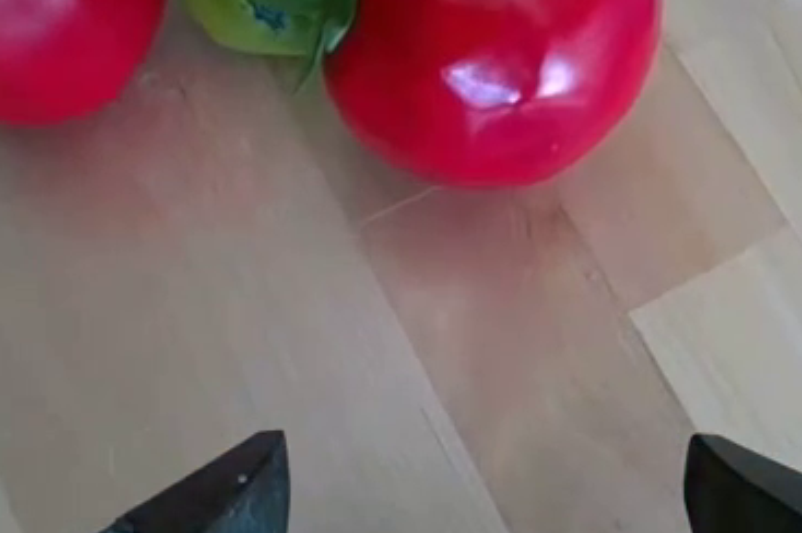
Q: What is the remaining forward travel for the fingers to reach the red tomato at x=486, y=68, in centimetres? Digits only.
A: 4.3
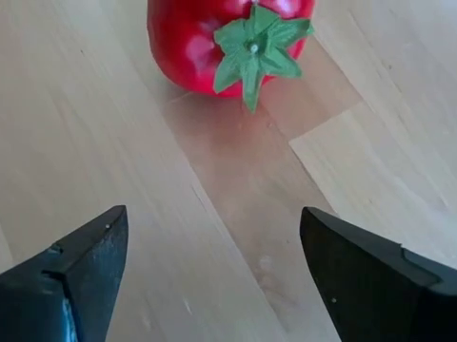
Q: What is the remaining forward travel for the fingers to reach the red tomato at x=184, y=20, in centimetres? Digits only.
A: 2.8
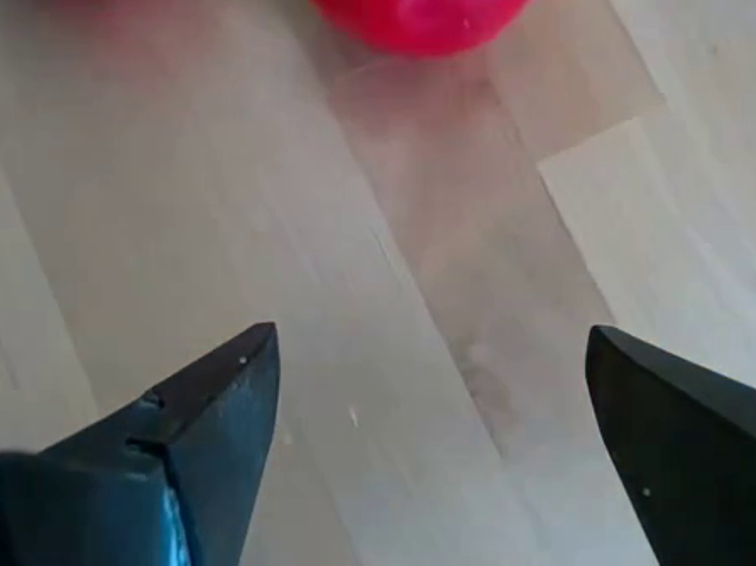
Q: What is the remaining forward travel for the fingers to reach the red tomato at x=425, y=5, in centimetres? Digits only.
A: 4.6
